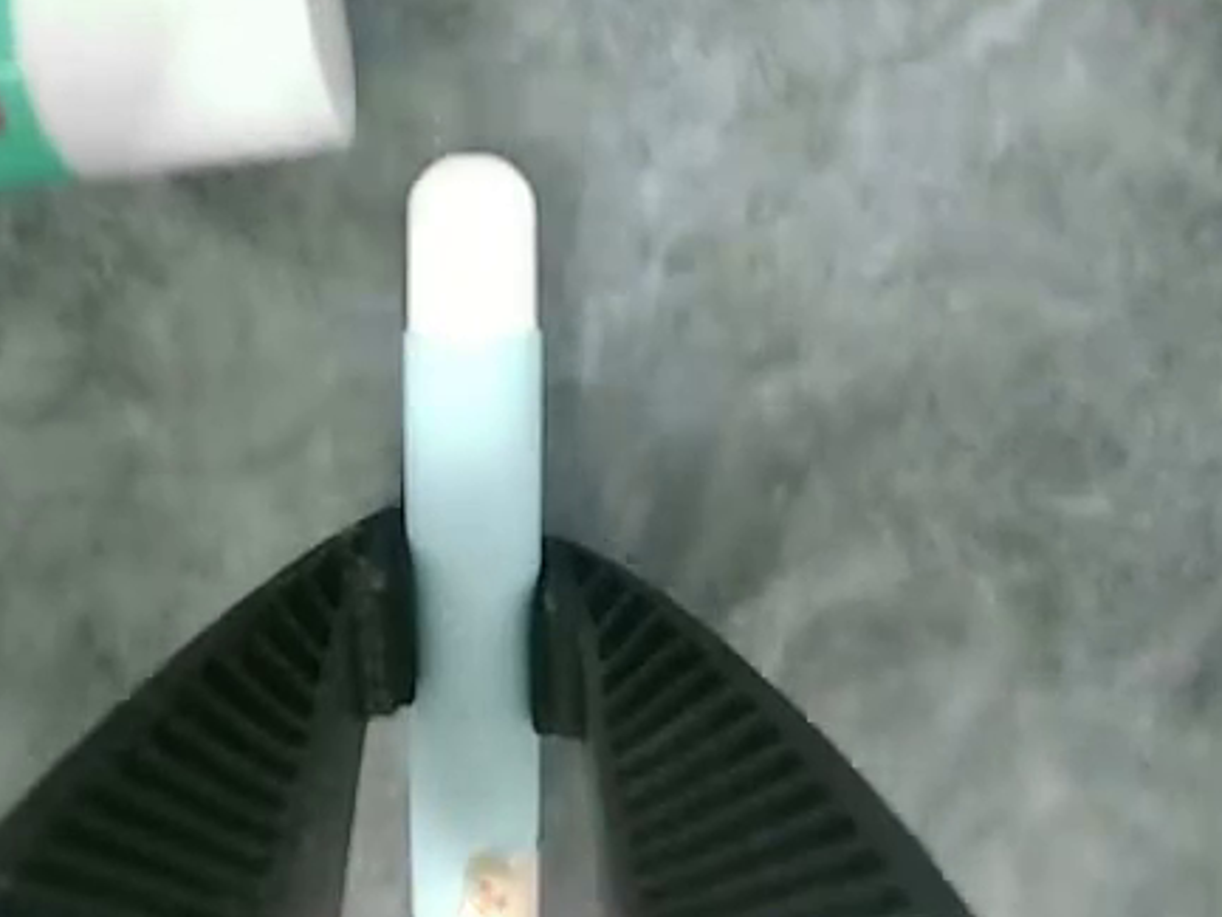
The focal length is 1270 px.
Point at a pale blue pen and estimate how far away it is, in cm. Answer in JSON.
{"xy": [472, 390], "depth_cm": 11.6}
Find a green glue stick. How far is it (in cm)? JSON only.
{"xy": [4, 66], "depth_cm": 9.8}
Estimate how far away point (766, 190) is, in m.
0.117
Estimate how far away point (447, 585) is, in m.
0.116
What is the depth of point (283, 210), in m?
0.118
